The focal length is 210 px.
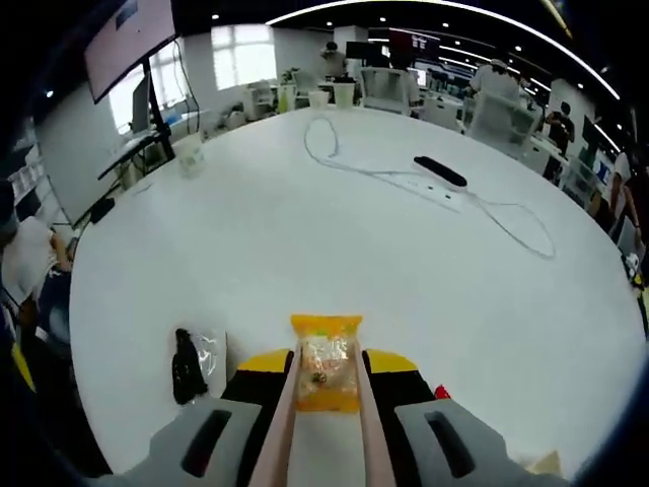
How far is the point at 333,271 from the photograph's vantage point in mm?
210

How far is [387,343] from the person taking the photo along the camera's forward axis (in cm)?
15.9

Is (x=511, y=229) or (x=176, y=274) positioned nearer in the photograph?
(x=176, y=274)

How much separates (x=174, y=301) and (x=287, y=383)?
0.18 meters

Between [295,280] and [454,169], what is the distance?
1.328ft

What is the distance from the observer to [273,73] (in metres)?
3.67

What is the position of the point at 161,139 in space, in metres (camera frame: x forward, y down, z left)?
(0.580, -0.452, 0.674)

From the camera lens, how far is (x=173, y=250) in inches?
9.23

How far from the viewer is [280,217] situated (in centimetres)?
26.9

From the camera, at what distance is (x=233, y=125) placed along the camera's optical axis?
354.2 centimetres

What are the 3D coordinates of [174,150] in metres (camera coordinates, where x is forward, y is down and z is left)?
(0.343, -0.221, 0.337)

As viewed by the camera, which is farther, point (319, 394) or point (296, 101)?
point (296, 101)

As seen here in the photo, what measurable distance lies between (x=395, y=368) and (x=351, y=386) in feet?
0.17

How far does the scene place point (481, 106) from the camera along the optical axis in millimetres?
850

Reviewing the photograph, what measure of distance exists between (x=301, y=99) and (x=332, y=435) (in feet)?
13.02

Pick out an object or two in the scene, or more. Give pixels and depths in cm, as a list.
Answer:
- white table [334, 244]: 23.5 cm
- power strip [435, 191]: 31.3 cm
- cup [189, 152]: 35.4 cm
- yellow snack packet [325, 362]: 12.0 cm

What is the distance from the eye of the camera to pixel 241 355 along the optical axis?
0.15 meters

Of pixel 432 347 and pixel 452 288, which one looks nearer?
pixel 432 347
